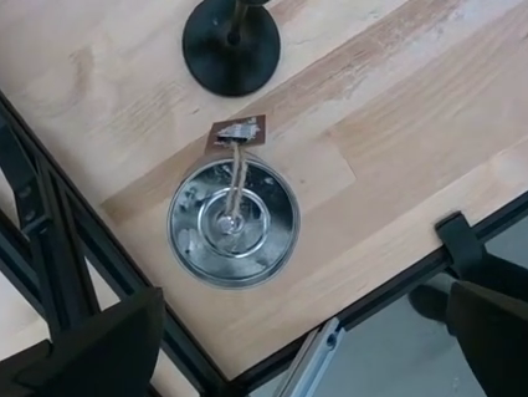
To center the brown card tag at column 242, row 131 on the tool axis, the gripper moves 2cm to the left and 3cm up.
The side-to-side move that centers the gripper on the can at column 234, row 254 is 3cm to the left.
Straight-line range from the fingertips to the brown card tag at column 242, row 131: 15cm.
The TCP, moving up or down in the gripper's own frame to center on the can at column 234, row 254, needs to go 4cm down.
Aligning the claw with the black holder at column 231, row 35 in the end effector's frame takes 3cm to the left and 9cm up.
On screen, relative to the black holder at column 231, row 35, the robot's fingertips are lower.
